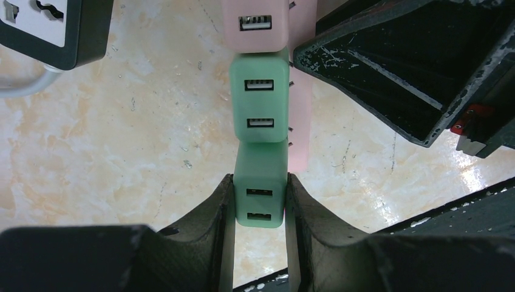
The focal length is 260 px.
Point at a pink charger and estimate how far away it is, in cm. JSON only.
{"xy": [254, 24], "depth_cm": 9.9}
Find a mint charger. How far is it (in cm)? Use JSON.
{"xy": [260, 97], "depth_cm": 11.5}
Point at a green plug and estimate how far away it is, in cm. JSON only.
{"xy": [259, 204], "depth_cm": 12.8}
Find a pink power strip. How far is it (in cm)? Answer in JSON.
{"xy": [301, 91], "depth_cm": 16.5}
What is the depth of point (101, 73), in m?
0.187
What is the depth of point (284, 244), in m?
0.273
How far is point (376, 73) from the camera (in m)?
0.118
